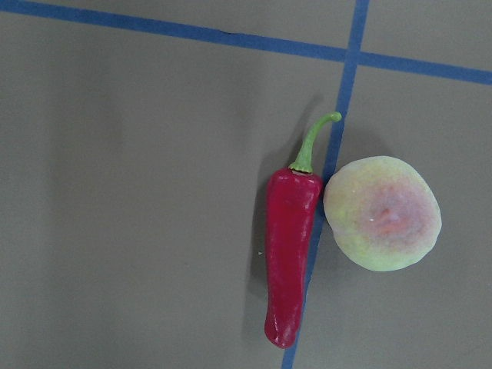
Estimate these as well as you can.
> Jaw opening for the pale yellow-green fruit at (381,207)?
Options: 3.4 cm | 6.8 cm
6.8 cm
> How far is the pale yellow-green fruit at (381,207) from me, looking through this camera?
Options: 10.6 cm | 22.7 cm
22.7 cm
